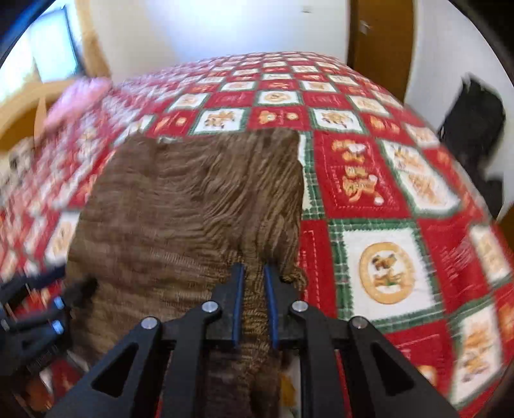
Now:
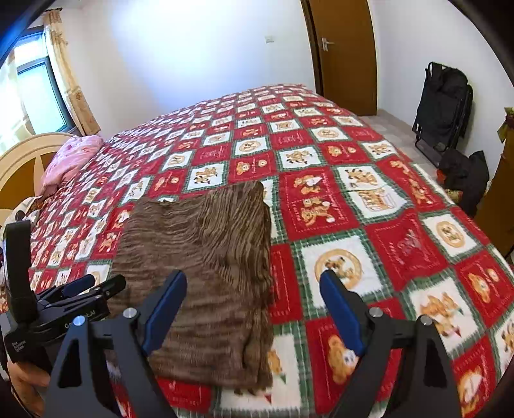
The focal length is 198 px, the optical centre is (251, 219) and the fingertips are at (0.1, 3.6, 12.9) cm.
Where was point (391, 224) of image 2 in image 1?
[444, 224]
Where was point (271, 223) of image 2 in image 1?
[303, 189]
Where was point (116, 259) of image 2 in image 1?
[85, 207]
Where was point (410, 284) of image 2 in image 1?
[465, 306]
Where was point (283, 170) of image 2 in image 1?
[318, 128]
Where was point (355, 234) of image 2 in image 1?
[409, 226]
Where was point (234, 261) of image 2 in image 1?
[253, 246]
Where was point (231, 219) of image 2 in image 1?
[252, 173]
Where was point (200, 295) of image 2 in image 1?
[194, 286]
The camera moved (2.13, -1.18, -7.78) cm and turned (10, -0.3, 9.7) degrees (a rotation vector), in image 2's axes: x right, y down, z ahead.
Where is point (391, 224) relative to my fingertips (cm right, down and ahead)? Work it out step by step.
In image 1: (444, 224)
Lens distortion: too large to triangulate
Depth by eye ~ 20.8 cm
Right of the camera ~ 18.2 cm
Down from the camera ~ 0.6 cm
Offset = (right, down, depth) - fingertips = (18.2, 0.6, 20.8) - (0.1, 3.6, 12.9) = (18.1, -3.0, 7.9) cm
Between the fingers? no
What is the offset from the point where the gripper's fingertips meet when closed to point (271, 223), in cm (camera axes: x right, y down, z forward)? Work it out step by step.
In image 1: (303, 189)
Lens distortion: small
With the camera's turn undone = (303, 189) rotated by (-10, 0.3, -9.7) degrees = (301, 215)
Disparity in x = 301 - 271 = 30 px
Pixels from centre = 301 - 251 = 50 px
Depth = (focal length * move right - pixels from centre * move ahead) / disparity = (198 * 2.13 - 50 * (-7.78)) / 30 = (421.74 - (-389)) / 30 = 810.74 / 30 = 27.0 cm
Right of the camera = (x - centre x) * depth / focal length = (271 - 251) * 27.0 / 198 = 2.7 cm
Down from the camera = (y - centre y) * depth / focal length = (223 - 219) * 27.0 / 198 = 0.5 cm
Offset = (right, down, depth) - fingertips = (2.7, 0.5, 27.0) - (0.1, 3.6, 12.9) = (2.6, -3.1, 14.1) cm
Between the fingers? no
